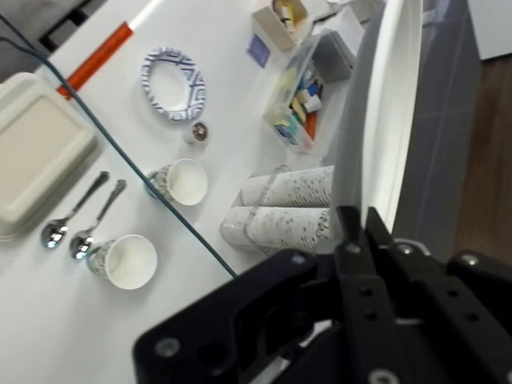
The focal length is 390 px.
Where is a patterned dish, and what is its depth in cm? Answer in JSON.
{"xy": [195, 88], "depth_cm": 87.0}
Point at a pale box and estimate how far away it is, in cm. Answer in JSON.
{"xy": [20, 154], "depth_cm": 56.0}
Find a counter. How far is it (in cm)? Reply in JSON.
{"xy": [20, 320], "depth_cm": 61.3}
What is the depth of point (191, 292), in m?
0.86
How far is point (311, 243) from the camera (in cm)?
76.0
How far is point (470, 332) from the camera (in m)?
0.08
